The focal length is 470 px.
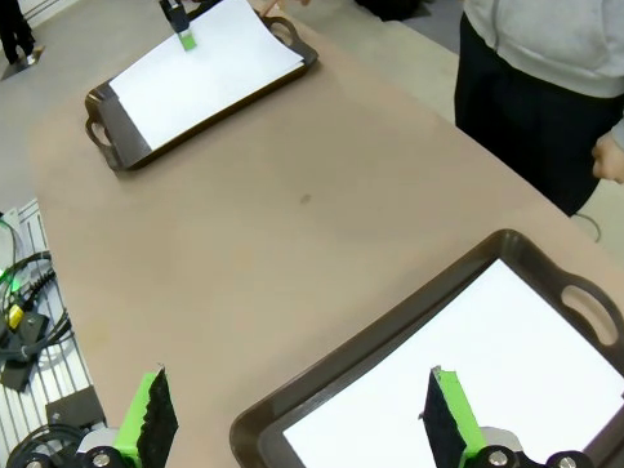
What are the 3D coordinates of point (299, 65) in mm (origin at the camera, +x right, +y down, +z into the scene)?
(-20, -291, 767)

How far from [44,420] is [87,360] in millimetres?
233

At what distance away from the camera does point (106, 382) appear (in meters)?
0.51

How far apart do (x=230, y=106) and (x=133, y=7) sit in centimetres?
298.9

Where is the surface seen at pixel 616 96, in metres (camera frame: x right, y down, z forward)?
(0.463, -0.210, 0.577)

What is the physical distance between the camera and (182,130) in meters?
0.72

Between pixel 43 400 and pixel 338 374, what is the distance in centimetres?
52.9

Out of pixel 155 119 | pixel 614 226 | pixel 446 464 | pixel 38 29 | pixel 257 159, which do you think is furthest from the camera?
pixel 38 29

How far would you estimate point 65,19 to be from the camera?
3.23m

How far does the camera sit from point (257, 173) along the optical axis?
2.128ft

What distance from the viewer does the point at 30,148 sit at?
80.3 cm

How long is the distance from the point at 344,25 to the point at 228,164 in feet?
6.54

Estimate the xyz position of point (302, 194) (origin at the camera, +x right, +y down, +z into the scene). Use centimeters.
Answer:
(-1.3, -5.3, 61.5)

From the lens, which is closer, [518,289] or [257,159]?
[518,289]

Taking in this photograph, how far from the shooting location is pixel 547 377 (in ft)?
1.39

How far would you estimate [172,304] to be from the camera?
0.56 metres

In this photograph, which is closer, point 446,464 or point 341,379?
point 446,464

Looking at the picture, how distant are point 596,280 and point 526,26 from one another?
35.7 cm

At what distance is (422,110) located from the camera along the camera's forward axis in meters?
0.66

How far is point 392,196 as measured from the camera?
0.59 meters

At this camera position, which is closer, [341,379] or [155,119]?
[341,379]

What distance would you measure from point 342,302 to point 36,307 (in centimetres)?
60.6

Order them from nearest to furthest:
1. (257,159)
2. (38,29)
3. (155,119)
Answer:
(257,159)
(155,119)
(38,29)
